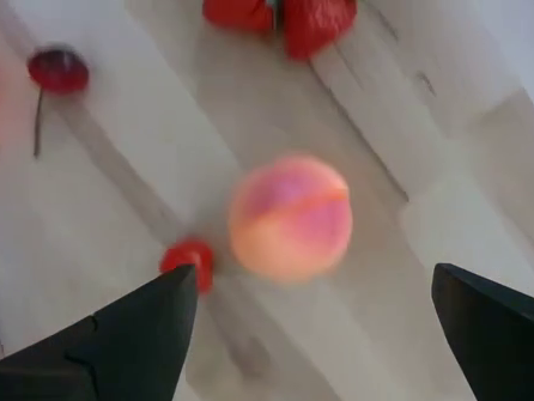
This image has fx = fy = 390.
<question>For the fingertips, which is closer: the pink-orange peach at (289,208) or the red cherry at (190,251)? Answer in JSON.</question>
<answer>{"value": "pink-orange peach"}</answer>
